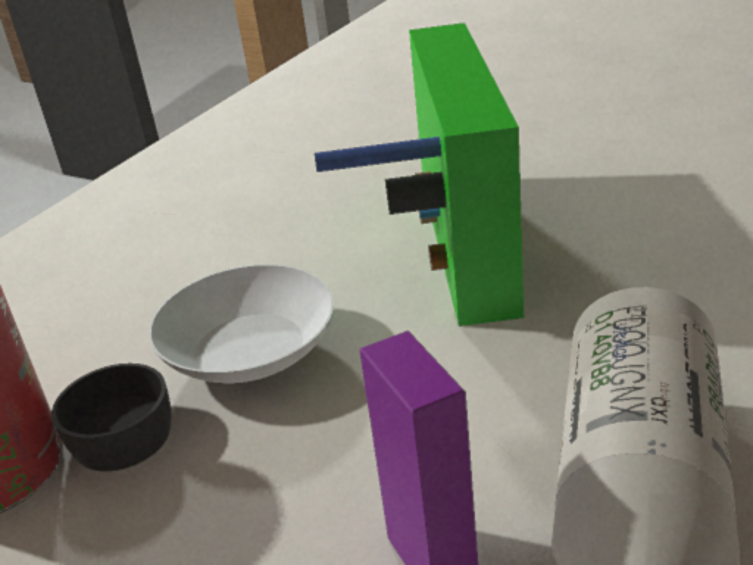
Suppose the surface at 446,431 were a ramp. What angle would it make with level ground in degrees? 90
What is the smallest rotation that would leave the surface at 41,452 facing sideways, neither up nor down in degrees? 0
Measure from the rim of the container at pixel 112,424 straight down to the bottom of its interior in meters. 0.020
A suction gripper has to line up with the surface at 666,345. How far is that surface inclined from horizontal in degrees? 14
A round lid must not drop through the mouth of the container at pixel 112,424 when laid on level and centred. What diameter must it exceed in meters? 0.054
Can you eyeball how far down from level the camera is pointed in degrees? 33
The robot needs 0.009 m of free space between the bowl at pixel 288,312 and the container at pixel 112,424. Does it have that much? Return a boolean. False
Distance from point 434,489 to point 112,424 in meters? 0.218
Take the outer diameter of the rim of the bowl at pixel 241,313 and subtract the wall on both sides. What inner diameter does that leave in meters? 0.103
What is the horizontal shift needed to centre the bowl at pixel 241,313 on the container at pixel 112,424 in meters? 0.087
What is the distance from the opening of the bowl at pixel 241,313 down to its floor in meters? 0.023
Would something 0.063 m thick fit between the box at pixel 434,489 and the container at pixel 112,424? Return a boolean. True
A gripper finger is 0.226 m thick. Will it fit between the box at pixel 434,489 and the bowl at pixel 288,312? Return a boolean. False
